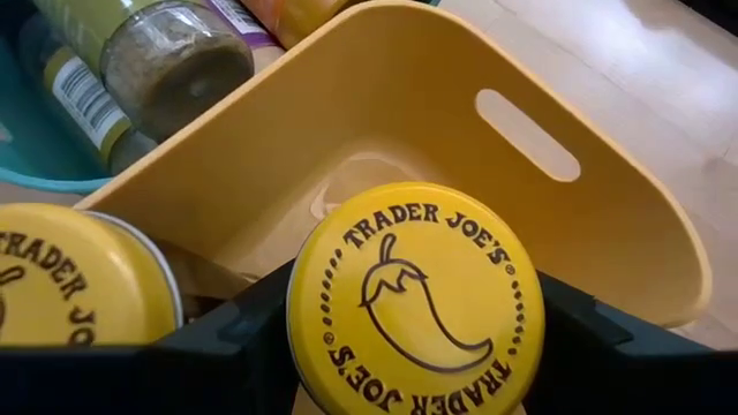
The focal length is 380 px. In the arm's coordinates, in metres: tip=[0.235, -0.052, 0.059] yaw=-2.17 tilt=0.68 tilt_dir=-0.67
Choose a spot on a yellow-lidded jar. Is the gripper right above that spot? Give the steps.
Yellow-lidded jar: pixel (415, 301)
Spot straight below the gripper: (403, 272)
Gap right in the image ≈ -0.004 m
Gap up in the image ≈ -0.011 m
Image right, in the arm's axes = (cos(yaw), sin(yaw)) = (cos(-2.17), sin(-2.17)) = (-0.564, -0.826)
Image up, in the arm's axes = (-sin(yaw), cos(yaw)) = (0.826, -0.564)
Move = gap right · image right + gap up · image up = -0.004 · (-0.564, -0.826) + (-0.011) · (0.826, -0.564) = (-0.007, 0.010) m
Goal = tip + move = (0.235, -0.052) + (-0.007, 0.010) = (0.228, -0.042) m
Length of the move = √((-0.007)² + 0.010²) = 0.012 m
Lined up (within 0.02 m)? 0.012 < 0.02, so yes
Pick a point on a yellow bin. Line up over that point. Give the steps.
Yellow bin: pixel (542, 196)
Spot straight below the gripper: (403, 272)
Gap right in the image ≈ 0.058 m
Gap up in the image ≈ 0.034 m
Image right, in the arm's axes = (cos(yaw), sin(yaw)) = (cos(-2.17), sin(-2.17)) = (-0.564, -0.826)
Image up, in the arm's axes = (-sin(yaw), cos(yaw)) = (0.826, -0.564)
Move = gap right · image right + gap up · image up = 0.058 · (-0.564, -0.826) + 0.034 · (0.826, -0.564) = (-0.005, -0.067) m
Goal = tip + move = (0.235, -0.052) + (-0.005, -0.067) = (0.230, -0.119) m
Length of the move = √((-0.005)² + (-0.067)²) = 0.067 m
Lined up already (within 0.02 m)? 0.067 ≥ 0.02, so no
